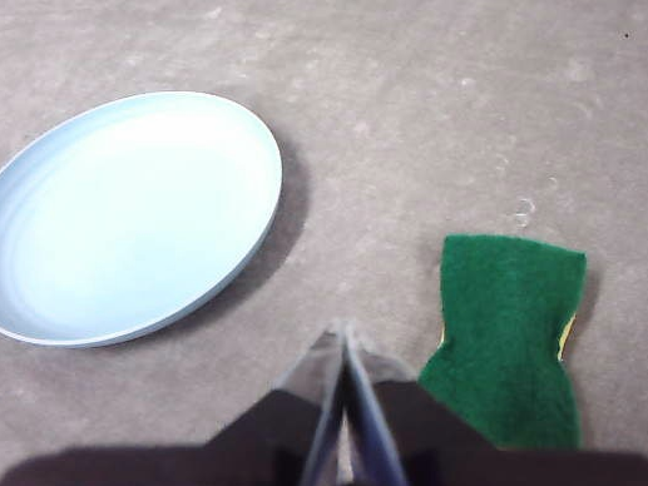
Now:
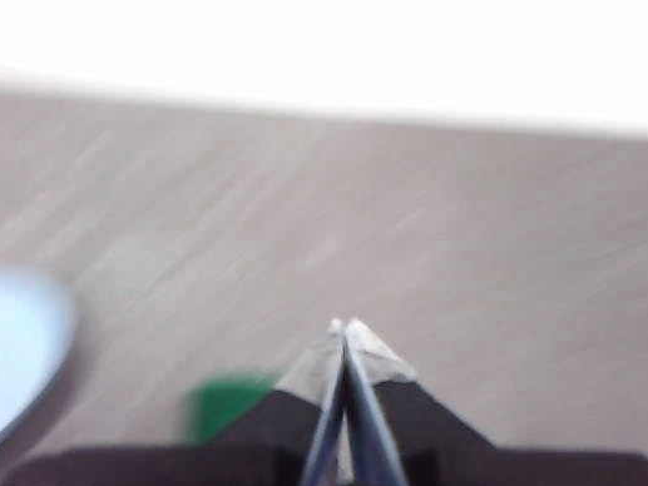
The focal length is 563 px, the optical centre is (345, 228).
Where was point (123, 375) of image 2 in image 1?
[335, 220]
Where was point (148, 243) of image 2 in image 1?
[344, 61]
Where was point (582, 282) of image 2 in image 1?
out of view
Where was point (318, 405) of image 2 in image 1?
on the gripper
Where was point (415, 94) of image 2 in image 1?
out of view
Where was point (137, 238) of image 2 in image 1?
[331, 55]
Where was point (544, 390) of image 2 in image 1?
out of view
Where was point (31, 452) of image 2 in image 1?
[250, 298]
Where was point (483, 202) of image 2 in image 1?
out of view
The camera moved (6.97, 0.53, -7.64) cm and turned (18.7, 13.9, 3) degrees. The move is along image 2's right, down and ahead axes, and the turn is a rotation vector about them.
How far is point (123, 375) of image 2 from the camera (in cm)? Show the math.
Match in image 1: (335, 220)
Lens distortion: small
Corrected for the turn = (335, 220) rotated by (-18.7, -13.9, -3) degrees = (194, 418)
Parallax in x = 194 - 123 = 71 px
Pixels from centre = 194 - 345 = -151 px
Depth = (focal length * move right - pixels from centre * move ahead) / parallax = (563 * 6.97 - (-151) * (-7.64)) / 71 = (3924.11 - 1153.64) / 71 = 2770.47 / 71 = 39.0 cm
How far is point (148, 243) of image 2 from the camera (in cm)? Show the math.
Match in image 1: (344, 61)
Lens distortion: small
Corrected for the turn = (344, 61) rotated by (-18.7, -13.9, -3) degrees = (202, 252)
Parallax in x = 202 - 148 = 54 px
Pixels from centre = 202 - 345 = -143 px
Depth = (focal length * move right - pixels from centre * move ahead) / parallax = (563 * 6.97 - (-143) * (-7.64)) / 54 = (3924.11 - 1092.52) / 54 = 2831.59 / 54 = 52.4 cm
